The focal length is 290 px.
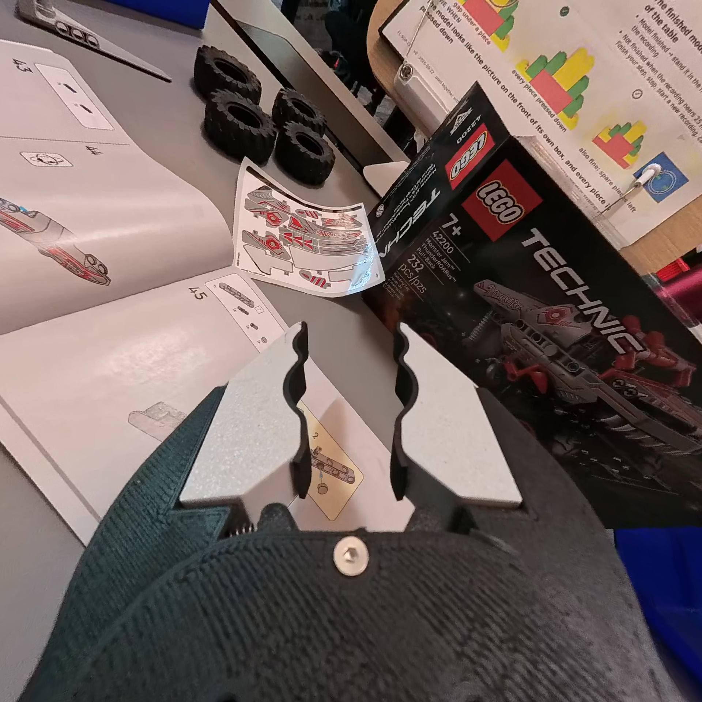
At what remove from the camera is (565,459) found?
8.51 inches

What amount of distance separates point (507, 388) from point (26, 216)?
0.275m

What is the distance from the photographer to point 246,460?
0.228ft

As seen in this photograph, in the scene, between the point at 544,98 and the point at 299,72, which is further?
the point at 299,72

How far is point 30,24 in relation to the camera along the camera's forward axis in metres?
0.198

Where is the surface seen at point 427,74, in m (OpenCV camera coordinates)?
(0.067, -0.243, 0.258)

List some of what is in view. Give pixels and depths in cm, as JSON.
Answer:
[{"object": "sticker sheet", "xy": [304, 243], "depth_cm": 24.3}]

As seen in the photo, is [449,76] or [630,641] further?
[449,76]

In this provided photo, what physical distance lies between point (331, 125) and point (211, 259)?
31.7cm

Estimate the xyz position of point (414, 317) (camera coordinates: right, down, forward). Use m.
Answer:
(0.049, -0.026, 0.228)

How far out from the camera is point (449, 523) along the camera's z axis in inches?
2.60

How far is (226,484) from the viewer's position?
0.064 metres

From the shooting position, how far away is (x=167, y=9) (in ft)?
0.925

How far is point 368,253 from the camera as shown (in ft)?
0.807

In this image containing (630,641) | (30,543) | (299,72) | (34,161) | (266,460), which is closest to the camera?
(630,641)

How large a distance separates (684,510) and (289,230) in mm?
335

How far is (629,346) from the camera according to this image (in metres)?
0.163

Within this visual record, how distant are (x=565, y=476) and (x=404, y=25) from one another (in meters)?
0.367
